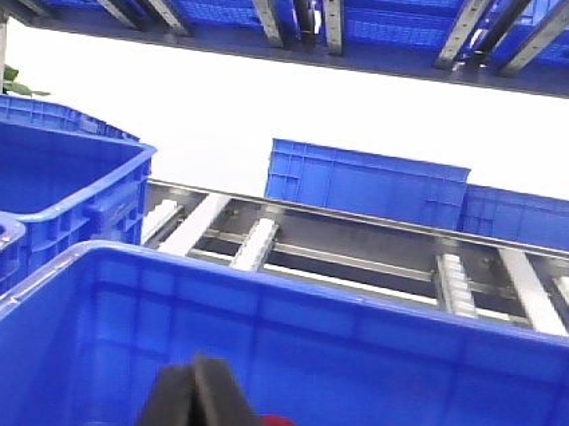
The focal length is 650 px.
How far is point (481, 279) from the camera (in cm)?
89.0
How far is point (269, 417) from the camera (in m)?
0.438
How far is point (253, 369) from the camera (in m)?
0.469
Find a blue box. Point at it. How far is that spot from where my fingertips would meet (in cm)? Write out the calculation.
Where the fingertips would meet: at (194, 410), depth ≈ 11.7 cm
Blue box: at (415, 192), depth ≈ 106.3 cm
Forward = object depth - fingertip depth = 106.3 - 11.7 = 94.6 cm
Right of the fingertips ≈ 36.3 cm
Down from the fingertips ≈ -9.7 cm
Distance = sqrt(forward^2 + right^2 + down^2) = sqrt(94.6^2 + 36.3^2 + (-9.7)^2) = 101.8 cm
